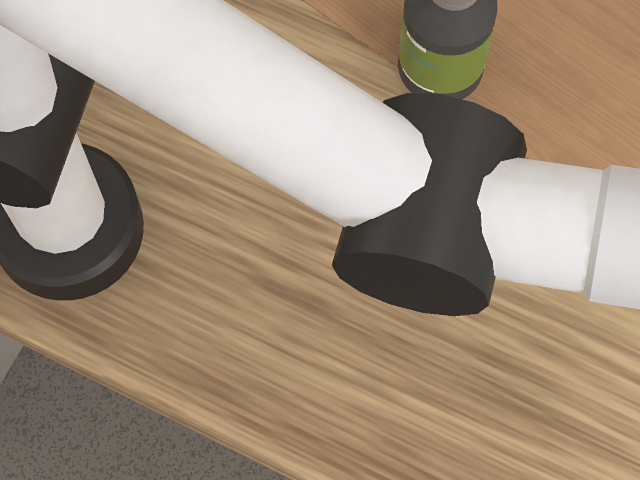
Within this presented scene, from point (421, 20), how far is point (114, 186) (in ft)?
0.660

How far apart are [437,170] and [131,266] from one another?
308 millimetres

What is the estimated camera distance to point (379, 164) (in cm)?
56.7

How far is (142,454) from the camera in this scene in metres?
1.730

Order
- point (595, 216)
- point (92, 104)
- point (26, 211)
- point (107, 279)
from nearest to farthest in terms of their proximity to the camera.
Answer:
point (595, 216)
point (26, 211)
point (107, 279)
point (92, 104)

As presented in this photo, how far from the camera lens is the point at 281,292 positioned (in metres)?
0.832

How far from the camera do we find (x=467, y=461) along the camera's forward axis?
797 mm

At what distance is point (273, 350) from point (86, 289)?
114 millimetres

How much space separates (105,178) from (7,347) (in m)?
0.958

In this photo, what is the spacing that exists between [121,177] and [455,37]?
0.209m

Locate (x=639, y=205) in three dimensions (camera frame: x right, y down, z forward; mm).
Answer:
(129, -14, 567)

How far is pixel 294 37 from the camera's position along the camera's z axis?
88.9 centimetres

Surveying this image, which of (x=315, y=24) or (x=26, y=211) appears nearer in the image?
(x=26, y=211)

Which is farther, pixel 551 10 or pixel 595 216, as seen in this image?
pixel 551 10

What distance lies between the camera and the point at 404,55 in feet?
2.770

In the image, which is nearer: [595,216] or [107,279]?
[595,216]

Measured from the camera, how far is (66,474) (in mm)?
1722

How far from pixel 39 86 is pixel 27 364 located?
1185 mm

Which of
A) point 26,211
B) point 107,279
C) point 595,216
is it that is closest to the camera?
point 595,216

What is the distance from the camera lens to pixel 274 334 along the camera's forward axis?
82.3cm

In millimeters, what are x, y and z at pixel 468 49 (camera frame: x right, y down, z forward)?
(85, -109, 806)

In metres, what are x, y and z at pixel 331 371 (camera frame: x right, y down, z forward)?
(0.007, 0.076, 0.815)

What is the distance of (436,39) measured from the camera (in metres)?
0.798
